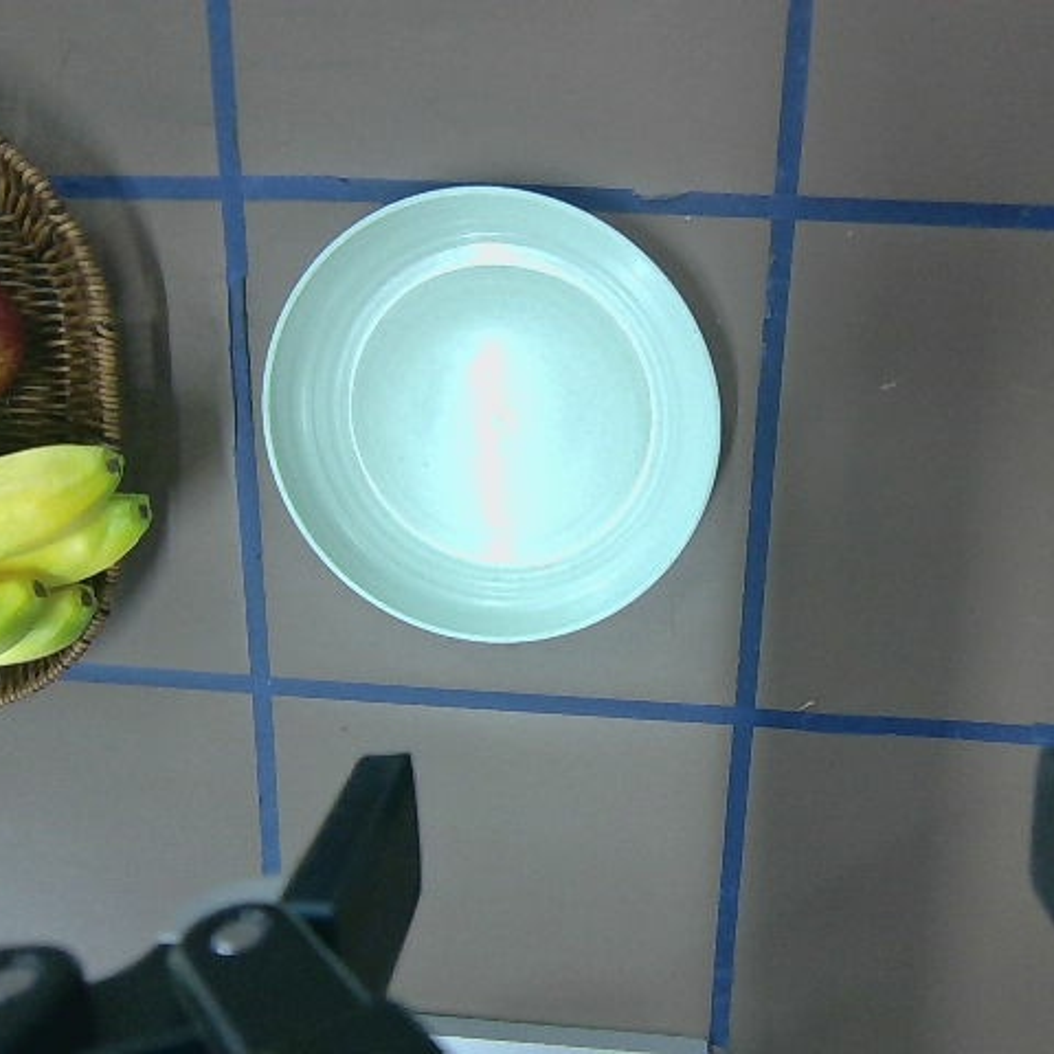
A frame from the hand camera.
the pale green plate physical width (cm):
19.7
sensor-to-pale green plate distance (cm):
45.5
